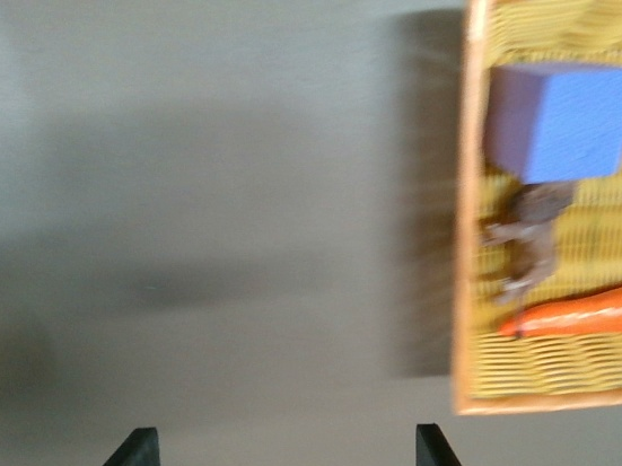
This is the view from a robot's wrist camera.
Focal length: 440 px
Along where the gripper points, the separation between its tips and the purple block at [564, 119] is 95 mm.
The sideways correction needed to align the end effector with the purple block at [564, 119] is 151 mm right.
Aiming the tool tip at the carrot at [598, 310] without moving forward requires 238 mm right and 8 mm up.
The gripper's vertical error to the purple block at [564, 119], expressed in its own frame, is 136 mm up.
